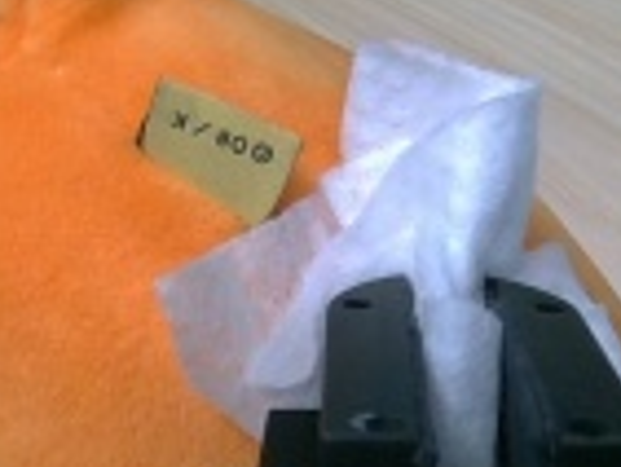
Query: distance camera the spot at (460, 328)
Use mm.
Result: 96 mm
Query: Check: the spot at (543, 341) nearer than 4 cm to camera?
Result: nope
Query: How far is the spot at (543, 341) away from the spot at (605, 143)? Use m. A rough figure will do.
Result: 0.19 m
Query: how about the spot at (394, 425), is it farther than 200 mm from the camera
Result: nope
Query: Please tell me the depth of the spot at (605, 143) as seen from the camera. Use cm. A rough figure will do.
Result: 27 cm
